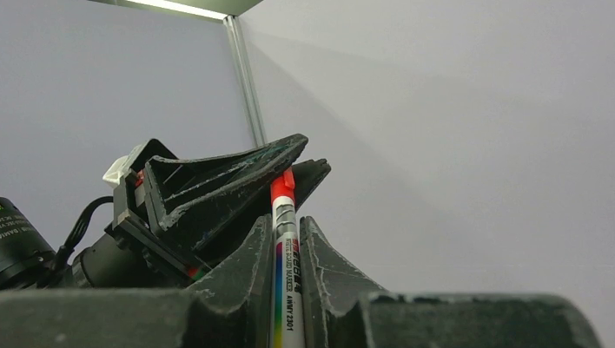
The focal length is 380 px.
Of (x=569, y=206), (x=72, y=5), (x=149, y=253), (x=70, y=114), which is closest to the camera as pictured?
(x=149, y=253)

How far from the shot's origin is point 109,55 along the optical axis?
787 millimetres

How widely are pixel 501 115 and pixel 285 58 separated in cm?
52.2

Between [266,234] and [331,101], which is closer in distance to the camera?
[266,234]

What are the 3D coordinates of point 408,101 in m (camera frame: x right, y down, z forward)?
(0.206, -0.147, 0.778)

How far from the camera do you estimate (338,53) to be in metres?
0.863

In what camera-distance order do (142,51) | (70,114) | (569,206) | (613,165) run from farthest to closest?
(142,51)
(70,114)
(569,206)
(613,165)

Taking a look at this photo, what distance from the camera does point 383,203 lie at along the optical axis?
0.842 meters

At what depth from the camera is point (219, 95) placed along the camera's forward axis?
972 mm

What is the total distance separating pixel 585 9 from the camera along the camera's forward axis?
592 mm

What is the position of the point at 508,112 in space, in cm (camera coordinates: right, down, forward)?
(35.2, -10.8, 67.2)

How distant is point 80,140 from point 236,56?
483mm

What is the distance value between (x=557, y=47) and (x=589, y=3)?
0.068m

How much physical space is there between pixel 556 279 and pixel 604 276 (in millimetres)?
66

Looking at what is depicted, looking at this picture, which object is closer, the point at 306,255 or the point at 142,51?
the point at 306,255

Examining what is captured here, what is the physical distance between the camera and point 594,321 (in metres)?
0.639

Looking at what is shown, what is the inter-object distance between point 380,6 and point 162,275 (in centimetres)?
75.5

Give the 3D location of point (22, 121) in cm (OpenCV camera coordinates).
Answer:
(-50.4, -9.4, 63.9)

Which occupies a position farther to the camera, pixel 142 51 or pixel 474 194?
pixel 142 51

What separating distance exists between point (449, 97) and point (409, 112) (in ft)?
0.272

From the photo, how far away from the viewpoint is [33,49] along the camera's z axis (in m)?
0.681

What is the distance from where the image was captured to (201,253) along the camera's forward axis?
186 mm

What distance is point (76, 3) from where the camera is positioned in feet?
2.509
